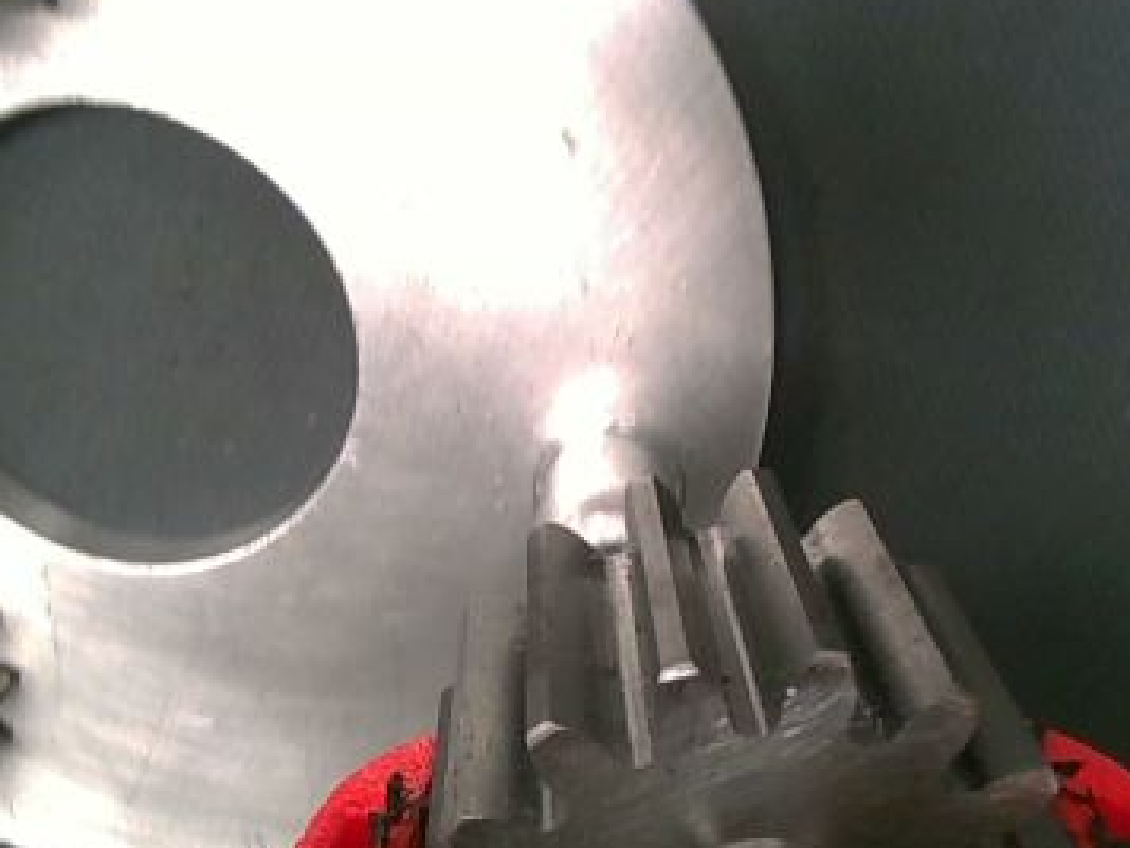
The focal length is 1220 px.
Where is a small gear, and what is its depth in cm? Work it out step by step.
Location: (747, 836)
Opposite edges: (437, 789), (1058, 826)
Span in pixels = √((1058 - 437)² + (826 - 789)²) = 622 px
Actual span ≈ 4.0 cm
Distance = focal length · actual span / span in pixels = 1220 · 4.0 / 622 = 7.8 cm
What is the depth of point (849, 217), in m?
0.13
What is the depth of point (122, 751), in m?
0.15
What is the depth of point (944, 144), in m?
0.13
